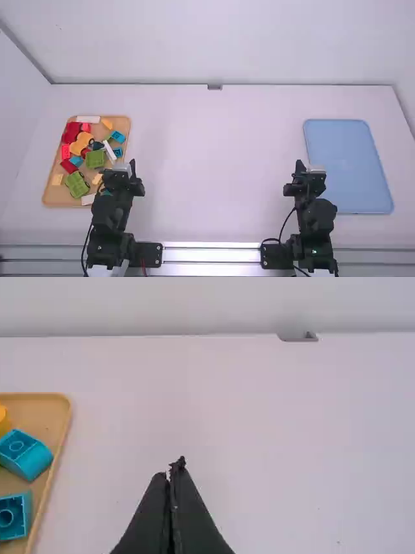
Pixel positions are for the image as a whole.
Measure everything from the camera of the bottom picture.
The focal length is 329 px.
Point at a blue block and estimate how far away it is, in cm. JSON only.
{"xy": [23, 454], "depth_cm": 30.9}
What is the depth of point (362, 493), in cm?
30.8
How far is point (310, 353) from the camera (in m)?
0.521
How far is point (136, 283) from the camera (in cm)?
54.6
